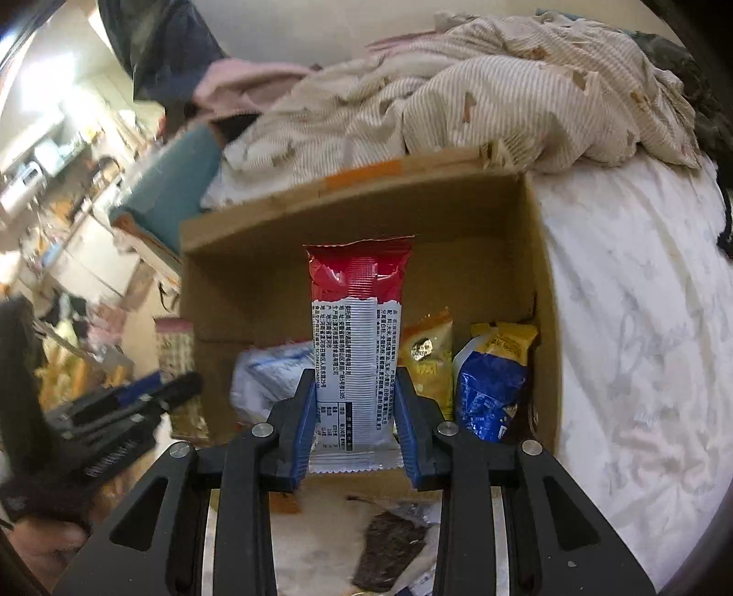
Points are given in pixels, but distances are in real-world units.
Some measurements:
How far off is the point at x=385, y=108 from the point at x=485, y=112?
About 7.4 inches

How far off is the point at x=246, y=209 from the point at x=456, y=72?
About 13.5 inches

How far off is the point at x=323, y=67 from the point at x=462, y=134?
About 35.9 inches

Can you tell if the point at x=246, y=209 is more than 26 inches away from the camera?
Nope

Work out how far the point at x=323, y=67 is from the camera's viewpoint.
About 31.9 inches

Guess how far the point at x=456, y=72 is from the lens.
About 10.7 inches

